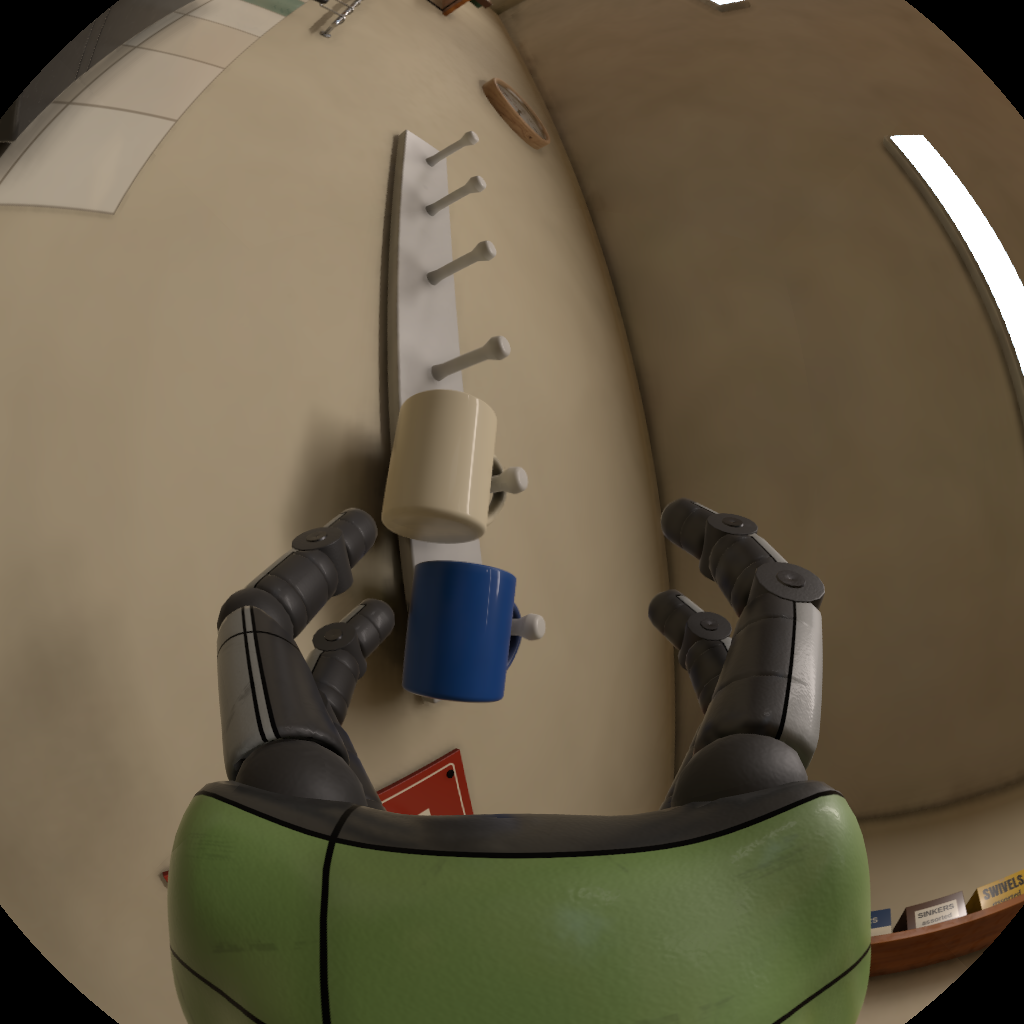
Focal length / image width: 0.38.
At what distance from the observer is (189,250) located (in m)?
0.18

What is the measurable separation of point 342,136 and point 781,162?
134.8 cm

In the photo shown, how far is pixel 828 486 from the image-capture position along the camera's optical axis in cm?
75.7

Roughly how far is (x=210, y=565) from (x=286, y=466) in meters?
0.09

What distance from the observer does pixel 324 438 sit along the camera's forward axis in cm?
28.3

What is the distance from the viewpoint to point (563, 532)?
0.57 meters

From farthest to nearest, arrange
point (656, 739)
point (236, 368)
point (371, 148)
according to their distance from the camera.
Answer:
point (656, 739), point (371, 148), point (236, 368)

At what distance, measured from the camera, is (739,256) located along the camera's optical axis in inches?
33.08

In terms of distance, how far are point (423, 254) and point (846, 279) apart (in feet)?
3.69

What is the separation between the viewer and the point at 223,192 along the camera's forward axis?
192 mm

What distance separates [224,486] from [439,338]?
10.40 inches

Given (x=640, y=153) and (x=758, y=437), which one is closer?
(x=758, y=437)

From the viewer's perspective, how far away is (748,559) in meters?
0.08

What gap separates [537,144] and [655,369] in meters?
0.81

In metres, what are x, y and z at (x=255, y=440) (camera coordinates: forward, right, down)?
(0.234, -0.184, -0.051)

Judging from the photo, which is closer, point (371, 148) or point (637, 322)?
point (371, 148)

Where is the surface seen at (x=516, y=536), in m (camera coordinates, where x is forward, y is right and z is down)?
(0.472, 0.005, 0.030)

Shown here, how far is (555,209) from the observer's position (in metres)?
0.82

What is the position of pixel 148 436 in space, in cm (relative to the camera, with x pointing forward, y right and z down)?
(16.8, -23.2, -4.8)

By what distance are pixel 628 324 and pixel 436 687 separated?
3.824ft

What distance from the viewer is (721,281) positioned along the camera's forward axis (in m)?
0.89

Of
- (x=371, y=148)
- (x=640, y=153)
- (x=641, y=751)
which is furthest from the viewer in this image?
(x=640, y=153)

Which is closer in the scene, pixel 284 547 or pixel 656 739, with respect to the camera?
pixel 284 547
